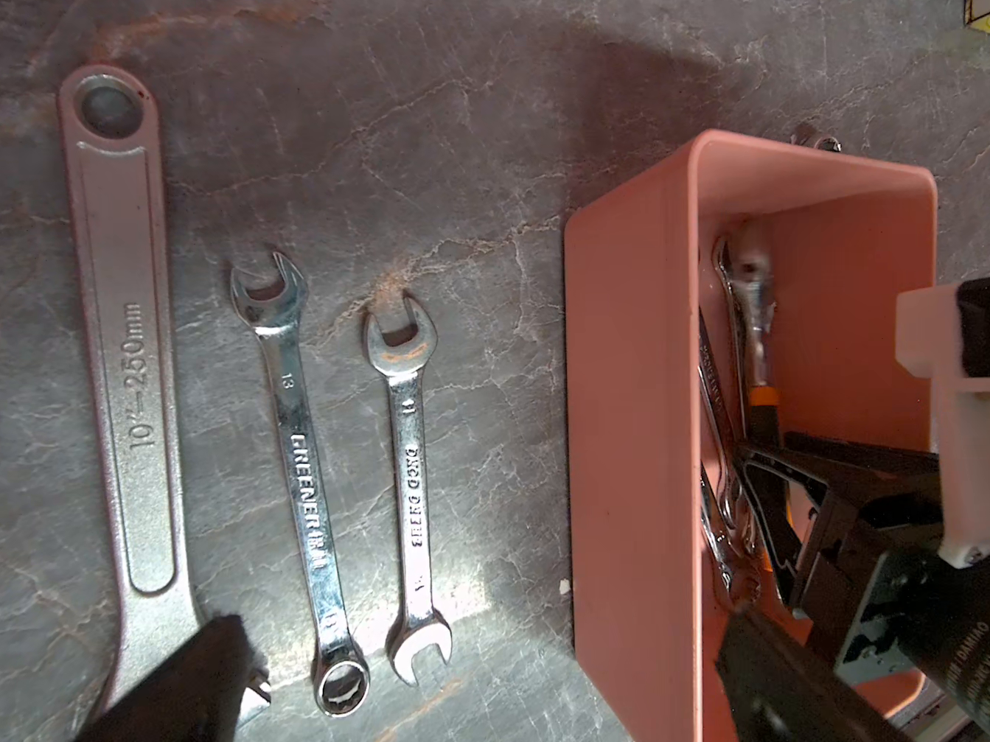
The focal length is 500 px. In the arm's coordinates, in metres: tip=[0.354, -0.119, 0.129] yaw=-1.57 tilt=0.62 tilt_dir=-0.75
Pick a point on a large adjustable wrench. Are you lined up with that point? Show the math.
Large adjustable wrench: at (120, 345)
Spot straight below the gripper: (357, 481)
Offset right in the picture ~ -0.076 m
Offset up in the picture ~ 0.051 m
Picture right, in the arm's axes = (cos(yaw), sin(yaw)) = (cos(-1.57), sin(-1.57)) = (0.001, -1.000)
Picture up, in the arm's axes = (-sin(yaw), cos(yaw)) = (1.000, 0.001)
Move = offset right * picture right + offset up * picture up = -0.076 * (0.001, -1.000) + 0.051 * (1.000, 0.001) = (0.051, 0.076) m
Target = tip + move = (0.354, -0.119) + (0.051, 0.076) = (0.405, -0.043) m
Distance to move = sqrt(0.051**2 + 0.076**2) = 0.092 m
Lined up (within 0.02 m)? 0.092 >= 0.02, so no
